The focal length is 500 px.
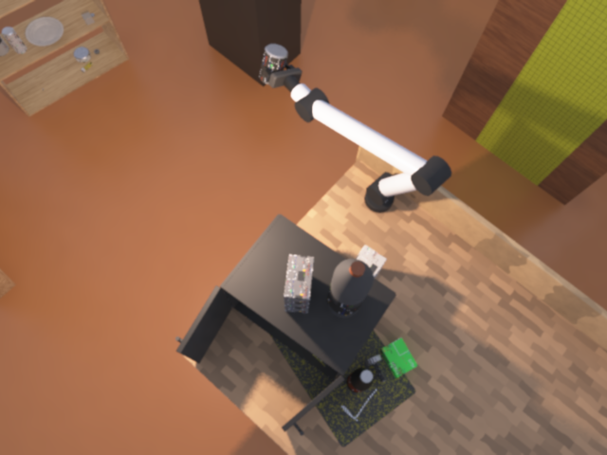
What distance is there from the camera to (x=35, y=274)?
8.129ft

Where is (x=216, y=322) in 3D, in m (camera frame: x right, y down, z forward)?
(-0.247, 0.272, 1.456)

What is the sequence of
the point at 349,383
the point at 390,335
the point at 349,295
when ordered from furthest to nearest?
1. the point at 390,335
2. the point at 349,383
3. the point at 349,295

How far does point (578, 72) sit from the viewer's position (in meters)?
2.005

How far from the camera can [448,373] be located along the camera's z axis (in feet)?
4.924

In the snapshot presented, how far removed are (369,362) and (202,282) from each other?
1.221 metres

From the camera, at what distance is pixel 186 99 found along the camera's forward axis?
2839mm

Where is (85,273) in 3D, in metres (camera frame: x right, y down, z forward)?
(-1.041, 0.221, 2.483)

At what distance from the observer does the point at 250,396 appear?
58.00 inches

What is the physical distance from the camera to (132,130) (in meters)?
2.763

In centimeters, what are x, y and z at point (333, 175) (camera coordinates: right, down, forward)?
(16.1, -27.6, 268.9)

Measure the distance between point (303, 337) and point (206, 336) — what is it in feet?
1.019

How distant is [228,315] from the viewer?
5.080 feet

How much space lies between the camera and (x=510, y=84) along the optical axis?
230.6 cm

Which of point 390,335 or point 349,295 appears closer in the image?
point 349,295

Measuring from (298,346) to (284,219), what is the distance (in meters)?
0.403

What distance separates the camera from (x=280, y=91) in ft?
9.413

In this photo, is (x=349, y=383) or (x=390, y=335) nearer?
(x=349, y=383)

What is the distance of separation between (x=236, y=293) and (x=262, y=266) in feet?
0.312

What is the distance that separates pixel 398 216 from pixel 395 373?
0.512 metres

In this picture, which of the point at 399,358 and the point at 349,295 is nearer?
the point at 349,295

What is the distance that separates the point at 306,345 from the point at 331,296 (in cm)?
17.0

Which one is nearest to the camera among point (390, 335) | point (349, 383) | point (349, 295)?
point (349, 295)
